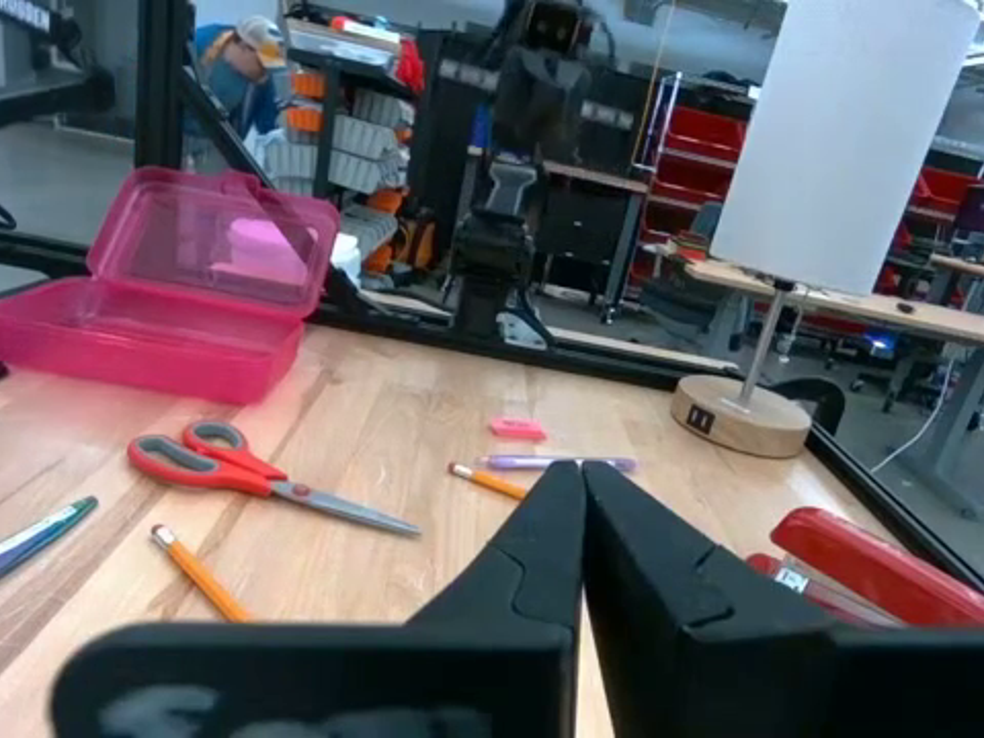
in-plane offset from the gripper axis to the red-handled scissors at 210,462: Left by 0.20 m and down by 0.14 m
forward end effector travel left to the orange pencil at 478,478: 0.33 m
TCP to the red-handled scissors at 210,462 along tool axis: 0.27 m
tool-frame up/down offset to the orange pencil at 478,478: Down by 0.19 m
